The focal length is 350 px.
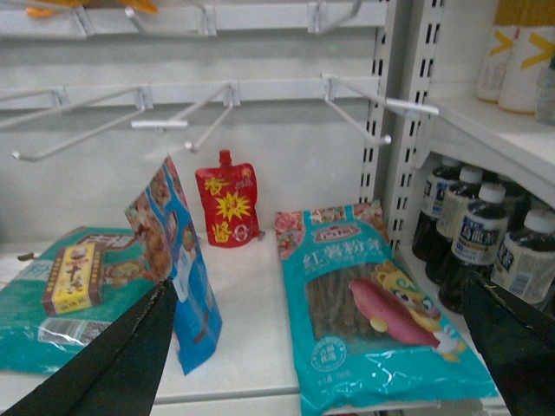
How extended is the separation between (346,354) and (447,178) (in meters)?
0.36

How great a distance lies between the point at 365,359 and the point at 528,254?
9.16 inches

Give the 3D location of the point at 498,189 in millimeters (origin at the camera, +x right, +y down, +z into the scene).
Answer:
(290, -37, 473)

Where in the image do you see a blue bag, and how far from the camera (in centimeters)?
[178,261], 36.3 centimeters

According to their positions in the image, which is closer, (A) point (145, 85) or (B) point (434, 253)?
(A) point (145, 85)

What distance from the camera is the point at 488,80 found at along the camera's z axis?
51.8cm

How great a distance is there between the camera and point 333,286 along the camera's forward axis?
0.48 metres

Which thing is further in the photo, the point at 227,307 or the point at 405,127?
the point at 405,127

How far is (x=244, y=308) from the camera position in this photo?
0.50m

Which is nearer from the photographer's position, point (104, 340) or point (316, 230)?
point (104, 340)

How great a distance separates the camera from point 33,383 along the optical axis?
1.294 feet

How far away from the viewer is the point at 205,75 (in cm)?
52.8

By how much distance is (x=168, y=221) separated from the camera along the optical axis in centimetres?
36.4

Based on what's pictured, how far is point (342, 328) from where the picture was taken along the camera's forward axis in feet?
1.36

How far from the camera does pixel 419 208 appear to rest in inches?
26.90

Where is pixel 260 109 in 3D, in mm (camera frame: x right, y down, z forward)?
(-39, -173, 564)

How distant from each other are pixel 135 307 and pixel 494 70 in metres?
0.59

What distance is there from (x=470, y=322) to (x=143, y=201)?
0.927 ft
